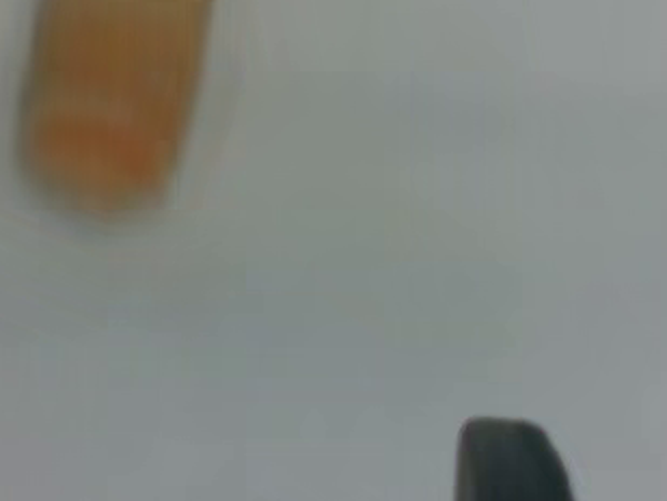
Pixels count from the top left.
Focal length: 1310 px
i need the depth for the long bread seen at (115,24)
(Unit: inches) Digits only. 18.2
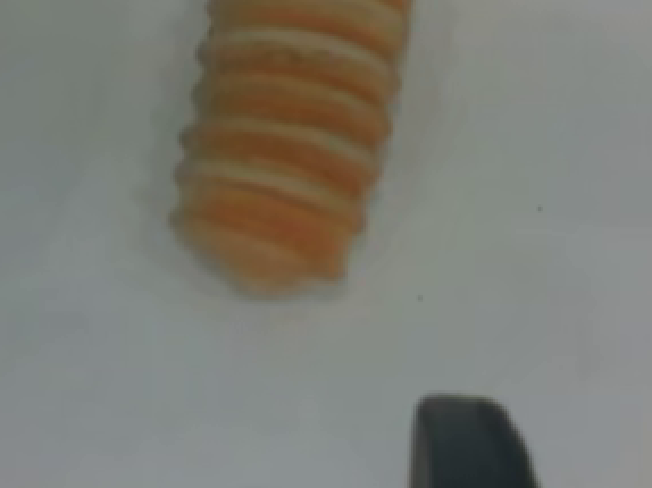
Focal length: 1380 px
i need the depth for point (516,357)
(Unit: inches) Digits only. 17.2
